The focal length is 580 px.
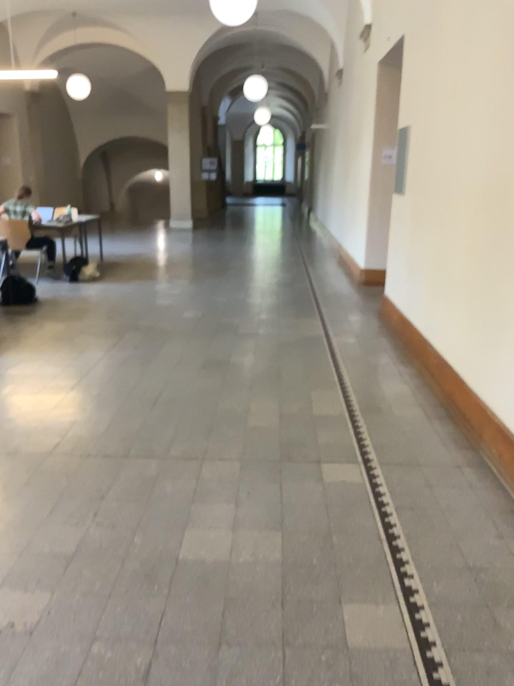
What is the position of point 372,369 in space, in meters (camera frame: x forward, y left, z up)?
(4.37, -0.88, -0.26)

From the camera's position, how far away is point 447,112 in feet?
13.4

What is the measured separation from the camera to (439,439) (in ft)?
10.6

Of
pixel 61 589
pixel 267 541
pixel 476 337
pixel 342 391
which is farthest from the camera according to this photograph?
pixel 342 391

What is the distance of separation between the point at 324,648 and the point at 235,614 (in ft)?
1.04

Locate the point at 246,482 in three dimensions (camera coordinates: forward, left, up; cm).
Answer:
(277, 5, -71)

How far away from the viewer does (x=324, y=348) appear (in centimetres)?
489

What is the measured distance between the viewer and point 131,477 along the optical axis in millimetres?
2793

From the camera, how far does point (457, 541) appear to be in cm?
233

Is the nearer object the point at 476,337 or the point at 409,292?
the point at 476,337

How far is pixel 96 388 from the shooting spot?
12.8 feet

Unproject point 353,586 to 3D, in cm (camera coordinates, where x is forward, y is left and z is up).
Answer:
(206, -35, -90)

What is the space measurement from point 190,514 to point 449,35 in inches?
143

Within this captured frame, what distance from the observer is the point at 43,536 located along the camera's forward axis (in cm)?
233

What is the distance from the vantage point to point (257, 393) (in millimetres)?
3879

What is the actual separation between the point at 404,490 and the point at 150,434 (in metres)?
1.42

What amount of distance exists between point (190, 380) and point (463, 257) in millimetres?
2007

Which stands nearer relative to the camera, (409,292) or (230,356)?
(230,356)

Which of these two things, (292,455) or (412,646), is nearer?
(412,646)

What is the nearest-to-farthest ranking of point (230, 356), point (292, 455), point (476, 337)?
point (292, 455)
point (476, 337)
point (230, 356)

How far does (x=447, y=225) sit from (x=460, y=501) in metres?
2.07

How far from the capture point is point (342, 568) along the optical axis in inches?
85.2

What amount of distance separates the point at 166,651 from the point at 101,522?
0.77 m
